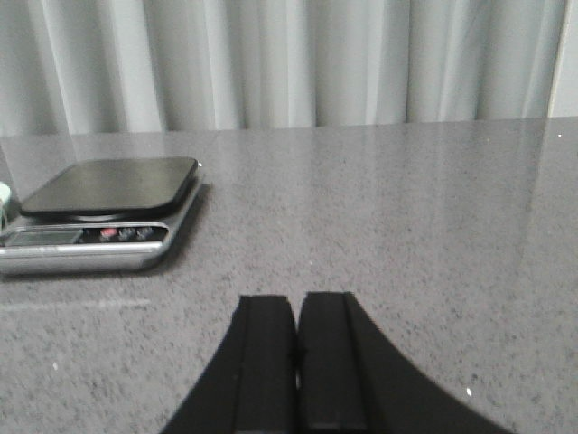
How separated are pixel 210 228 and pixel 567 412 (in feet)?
0.977

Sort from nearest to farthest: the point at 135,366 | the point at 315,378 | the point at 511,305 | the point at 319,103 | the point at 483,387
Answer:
the point at 315,378, the point at 483,387, the point at 135,366, the point at 511,305, the point at 319,103

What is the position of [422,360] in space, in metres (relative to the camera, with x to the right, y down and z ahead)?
(0.076, 0.086, 0.249)

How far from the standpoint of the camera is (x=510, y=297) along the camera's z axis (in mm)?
300

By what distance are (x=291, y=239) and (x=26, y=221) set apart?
0.232 m

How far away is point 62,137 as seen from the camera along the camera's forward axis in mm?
771

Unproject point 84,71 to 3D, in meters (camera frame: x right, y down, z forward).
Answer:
(-0.346, -0.231, 0.770)

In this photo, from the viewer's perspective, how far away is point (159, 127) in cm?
79.0

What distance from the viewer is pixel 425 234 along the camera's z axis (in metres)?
0.387

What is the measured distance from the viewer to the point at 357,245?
0.375 m

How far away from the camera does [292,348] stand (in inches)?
3.46

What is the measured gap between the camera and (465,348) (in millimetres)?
256

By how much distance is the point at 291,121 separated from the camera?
787 mm

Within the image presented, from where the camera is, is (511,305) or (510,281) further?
(510,281)

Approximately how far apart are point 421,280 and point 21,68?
2.530ft

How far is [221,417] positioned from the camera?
0.068 metres

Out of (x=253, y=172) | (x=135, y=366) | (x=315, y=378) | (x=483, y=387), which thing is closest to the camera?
(x=315, y=378)

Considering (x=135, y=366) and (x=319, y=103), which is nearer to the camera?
(x=135, y=366)

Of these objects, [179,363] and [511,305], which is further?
[511,305]

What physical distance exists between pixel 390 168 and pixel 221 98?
354mm

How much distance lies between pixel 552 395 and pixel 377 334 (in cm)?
18.8

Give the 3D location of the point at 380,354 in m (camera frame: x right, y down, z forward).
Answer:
(0.017, 0.027, 0.082)

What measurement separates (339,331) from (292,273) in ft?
0.804
